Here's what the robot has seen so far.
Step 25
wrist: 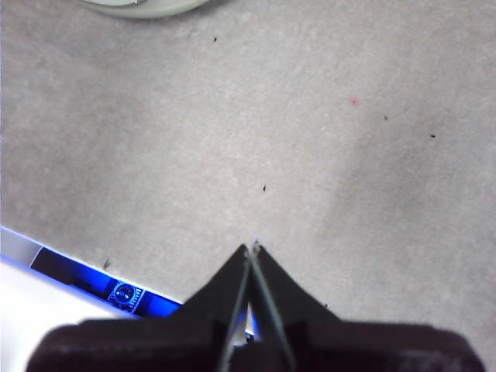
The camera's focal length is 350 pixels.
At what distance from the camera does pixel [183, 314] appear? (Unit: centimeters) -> 8.0 cm
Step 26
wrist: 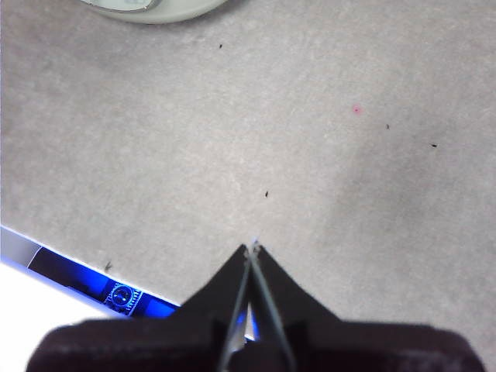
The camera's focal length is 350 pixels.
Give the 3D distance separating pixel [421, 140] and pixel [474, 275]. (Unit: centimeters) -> 14.6 cm
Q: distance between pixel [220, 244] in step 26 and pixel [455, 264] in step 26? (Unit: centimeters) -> 23.6 cm
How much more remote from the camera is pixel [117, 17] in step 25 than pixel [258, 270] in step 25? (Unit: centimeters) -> 26.0 cm
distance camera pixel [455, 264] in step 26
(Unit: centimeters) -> 35.2 cm
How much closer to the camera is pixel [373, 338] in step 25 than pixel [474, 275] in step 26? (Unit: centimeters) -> 29.7 cm
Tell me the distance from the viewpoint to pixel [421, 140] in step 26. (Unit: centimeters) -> 37.2 cm
